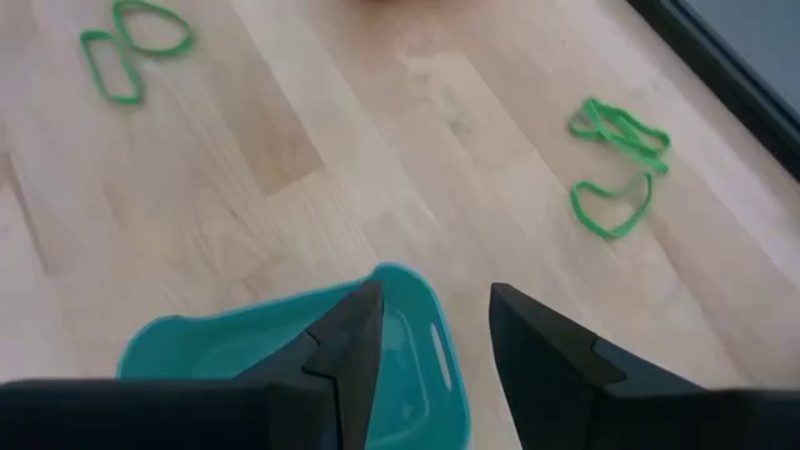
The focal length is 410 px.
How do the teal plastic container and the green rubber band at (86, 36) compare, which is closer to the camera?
teal plastic container
